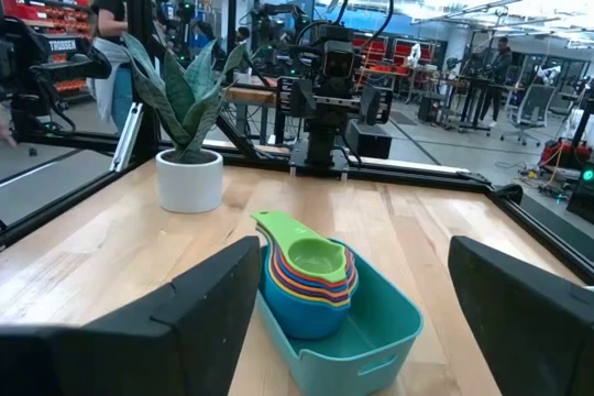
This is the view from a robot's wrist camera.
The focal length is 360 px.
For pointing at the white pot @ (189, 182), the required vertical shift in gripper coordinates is down.
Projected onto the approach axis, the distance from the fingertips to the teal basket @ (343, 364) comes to 3.1 inches.
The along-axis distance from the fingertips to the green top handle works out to 7.6 inches.
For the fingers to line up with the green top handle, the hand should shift 0.8 inches to the left.
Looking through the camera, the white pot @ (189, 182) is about 19.8 inches away.
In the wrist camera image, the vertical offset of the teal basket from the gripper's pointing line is 4.9 inches down.
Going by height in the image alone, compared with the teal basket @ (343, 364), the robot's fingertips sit higher.
